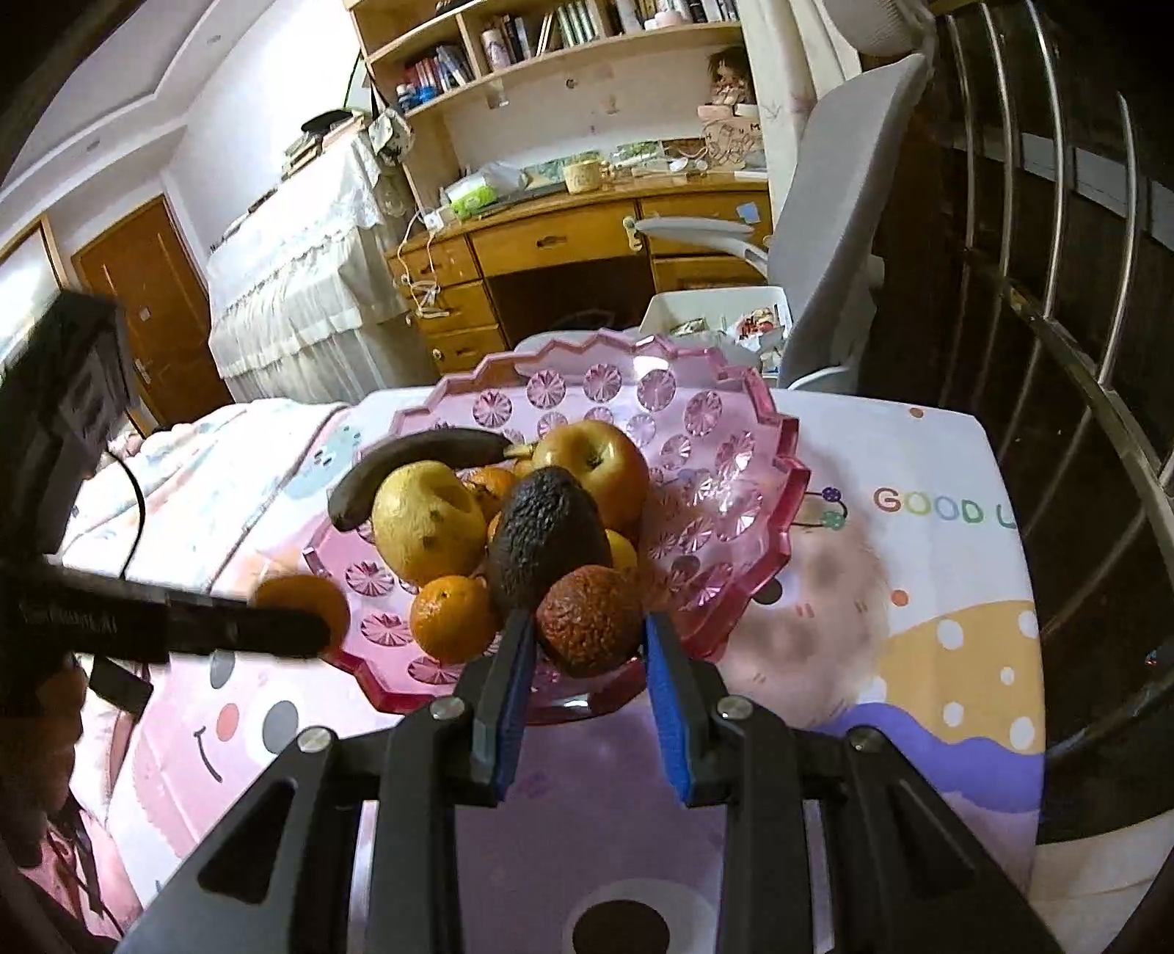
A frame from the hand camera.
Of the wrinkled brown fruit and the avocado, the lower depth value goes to the wrinkled brown fruit.
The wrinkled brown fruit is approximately 3.0 cm in width.
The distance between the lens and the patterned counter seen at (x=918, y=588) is 19.1 cm.
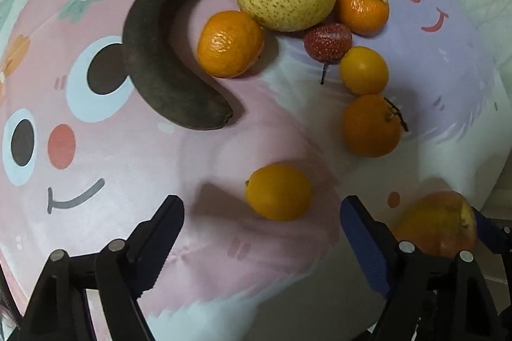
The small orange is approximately 3.7 cm in width.
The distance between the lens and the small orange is 11.5 cm.
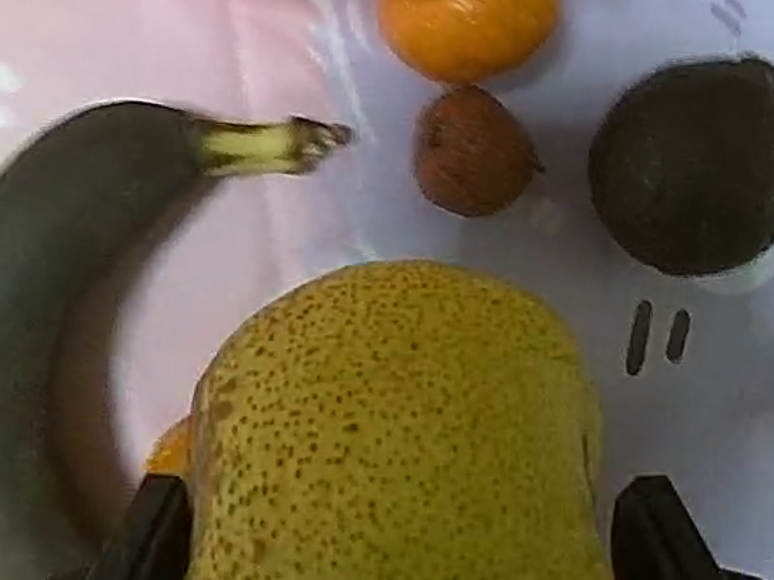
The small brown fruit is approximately 3.1 cm in width.
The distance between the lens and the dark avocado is 19.9 cm.
